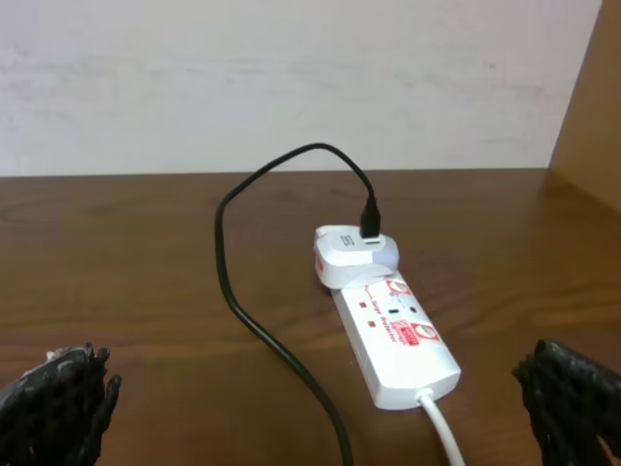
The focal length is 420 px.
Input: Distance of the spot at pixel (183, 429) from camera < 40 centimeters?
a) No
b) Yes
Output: b
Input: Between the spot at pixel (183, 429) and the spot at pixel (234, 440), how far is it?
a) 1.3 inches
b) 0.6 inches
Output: a
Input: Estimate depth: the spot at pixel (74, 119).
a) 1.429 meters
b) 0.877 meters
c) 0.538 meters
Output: c
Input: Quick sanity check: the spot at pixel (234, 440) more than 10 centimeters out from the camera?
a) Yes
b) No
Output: a
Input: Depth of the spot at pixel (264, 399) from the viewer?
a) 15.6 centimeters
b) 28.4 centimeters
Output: b
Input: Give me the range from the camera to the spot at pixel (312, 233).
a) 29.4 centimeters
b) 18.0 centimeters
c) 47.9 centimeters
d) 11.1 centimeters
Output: c
